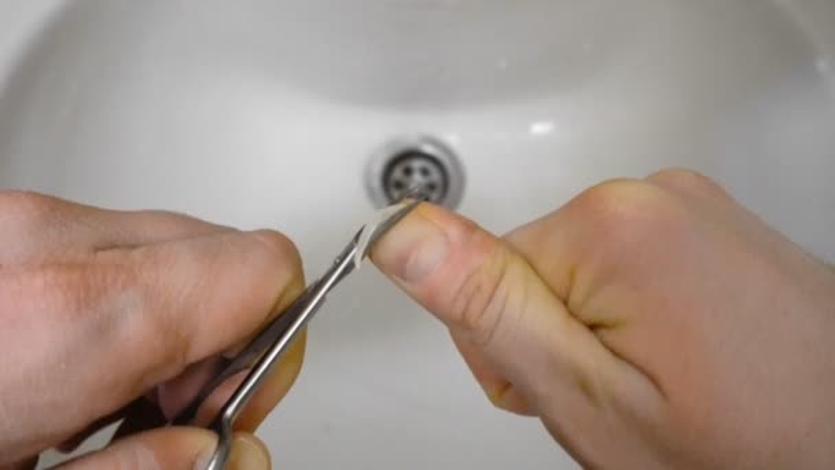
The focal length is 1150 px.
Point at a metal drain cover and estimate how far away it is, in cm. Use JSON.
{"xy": [415, 172], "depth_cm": 76.9}
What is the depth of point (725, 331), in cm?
50.3
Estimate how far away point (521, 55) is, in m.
0.738
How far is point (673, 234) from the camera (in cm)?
51.7
